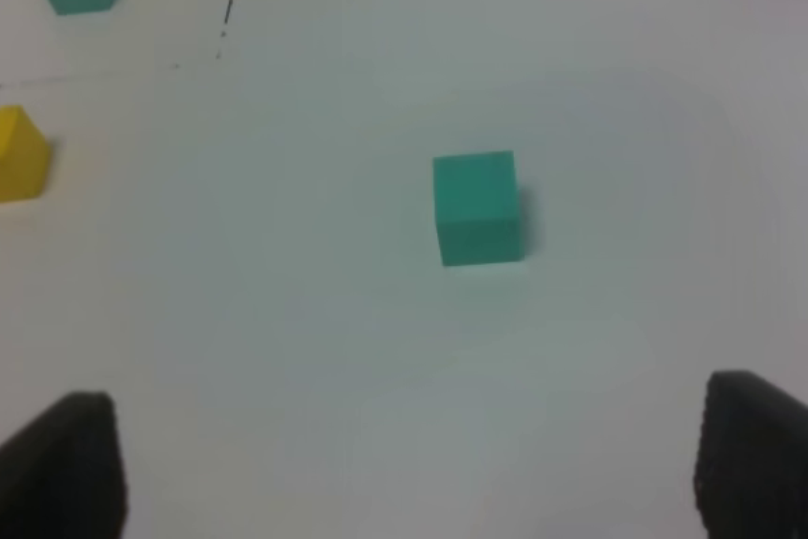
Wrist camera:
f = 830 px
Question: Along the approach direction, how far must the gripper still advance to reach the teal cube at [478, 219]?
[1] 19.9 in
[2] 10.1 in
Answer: 2

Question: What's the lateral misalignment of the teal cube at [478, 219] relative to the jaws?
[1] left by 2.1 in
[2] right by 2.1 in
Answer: 2

